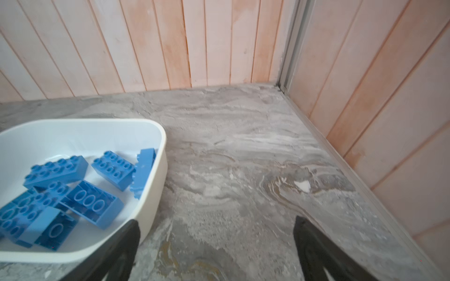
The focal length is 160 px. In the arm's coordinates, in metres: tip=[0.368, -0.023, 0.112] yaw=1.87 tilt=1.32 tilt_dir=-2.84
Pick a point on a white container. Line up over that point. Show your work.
White container: at (156, 175)
Spot straight below the gripper: (216, 269)
Error right in the image ~ -0.063 m
Error up in the image ~ 0.068 m
Image right, in the arm's axes = (cos(yaw), sin(yaw)) = (cos(1.87), sin(1.87)) = (-0.295, 0.956)
Image up, in the arm's axes = (-sin(yaw), cos(yaw)) = (-0.956, -0.295)
Move = error right * image right + error up * image up = -0.063 * (-0.295, 0.956) + 0.068 * (-0.956, -0.295) = (-0.046, -0.080) m
New position = tip + move = (0.368, -0.023) + (-0.046, -0.080) = (0.322, -0.103) m
Length of the move = sqrt((-0.046)**2 + (-0.080)**2) = 0.092 m
Already lined up (within 0.02 m)? 0.092 >= 0.02, so no
